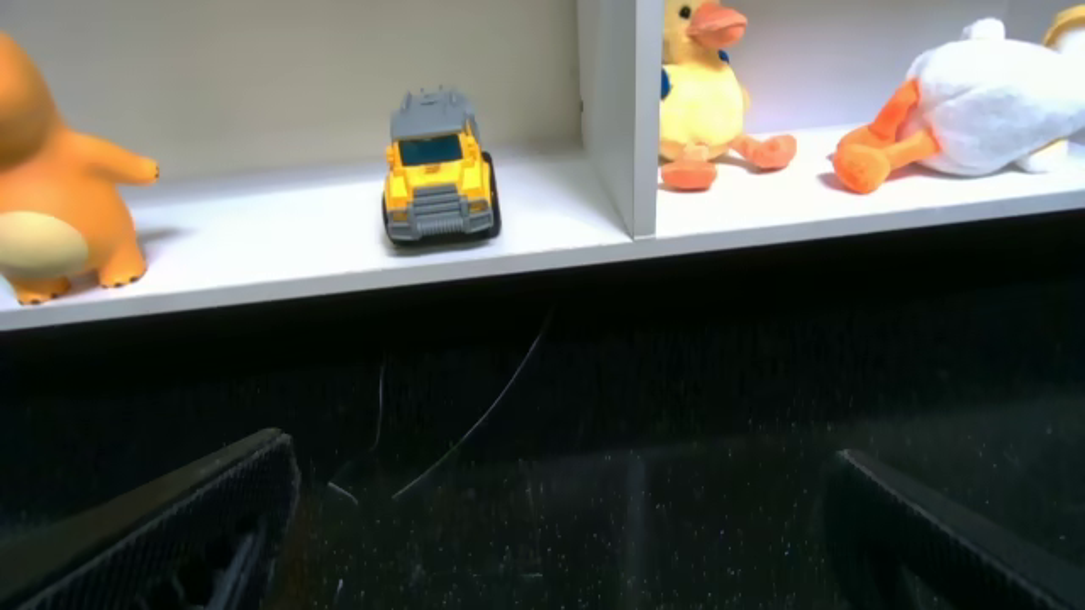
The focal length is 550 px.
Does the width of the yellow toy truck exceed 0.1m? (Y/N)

N.

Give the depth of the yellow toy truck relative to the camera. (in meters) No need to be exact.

0.28m.

